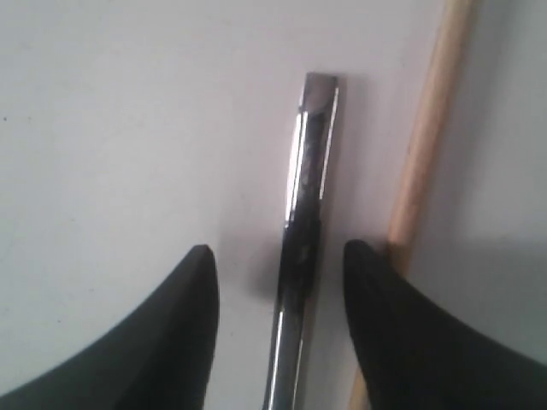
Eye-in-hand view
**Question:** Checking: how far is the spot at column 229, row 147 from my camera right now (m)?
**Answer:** 0.131 meters

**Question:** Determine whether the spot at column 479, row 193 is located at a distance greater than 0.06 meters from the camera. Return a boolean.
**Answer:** true

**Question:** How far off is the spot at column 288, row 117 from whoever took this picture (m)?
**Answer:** 0.129 meters

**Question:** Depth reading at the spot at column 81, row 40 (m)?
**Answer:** 0.134 meters

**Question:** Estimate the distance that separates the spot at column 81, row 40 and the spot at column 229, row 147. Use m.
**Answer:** 0.058 meters

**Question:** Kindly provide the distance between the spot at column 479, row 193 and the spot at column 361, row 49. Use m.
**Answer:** 0.055 meters

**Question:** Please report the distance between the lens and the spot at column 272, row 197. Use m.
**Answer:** 0.131 meters

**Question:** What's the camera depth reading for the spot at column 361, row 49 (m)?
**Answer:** 0.125 meters

